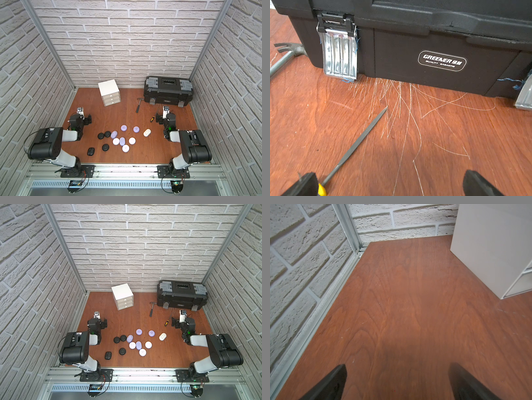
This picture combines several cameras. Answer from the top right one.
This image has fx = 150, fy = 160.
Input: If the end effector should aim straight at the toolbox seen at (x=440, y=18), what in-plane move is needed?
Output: Right: 4.8 centimeters, up: 8.2 centimeters
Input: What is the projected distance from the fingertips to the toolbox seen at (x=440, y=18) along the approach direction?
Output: 10.6 centimeters
